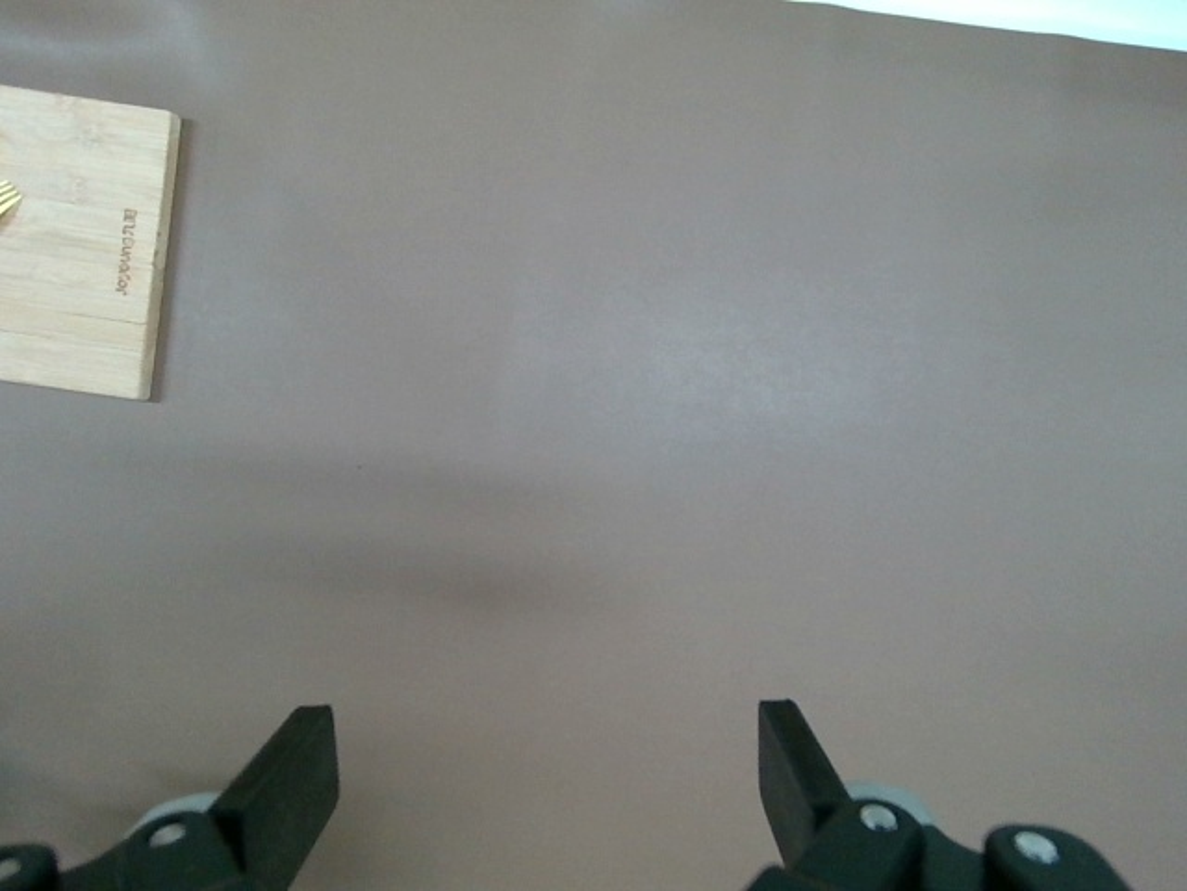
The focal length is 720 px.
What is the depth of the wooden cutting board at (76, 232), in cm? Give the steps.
Real span: about 23.3 cm
Edge pixels: (59, 386), (91, 100)
Span in pixels = sqrt((91 - 59)^2 + (386 - 100)^2) = 288 px
Distance = focal length * real span / span in pixels = 720 * 23.3 / 288 = 58.2 cm
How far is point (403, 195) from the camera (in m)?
0.597
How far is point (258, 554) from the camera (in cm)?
60.7
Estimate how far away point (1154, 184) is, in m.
0.589
